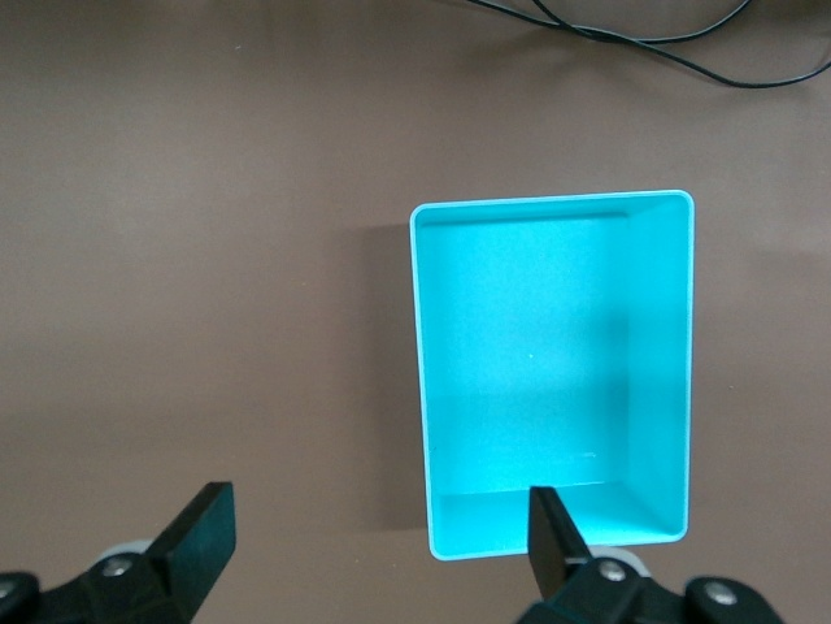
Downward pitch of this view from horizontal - 83 deg
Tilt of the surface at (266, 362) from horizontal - 0 deg
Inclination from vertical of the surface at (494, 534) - 3 deg
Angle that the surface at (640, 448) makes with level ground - 86 deg
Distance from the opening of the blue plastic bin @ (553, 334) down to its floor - 10 cm
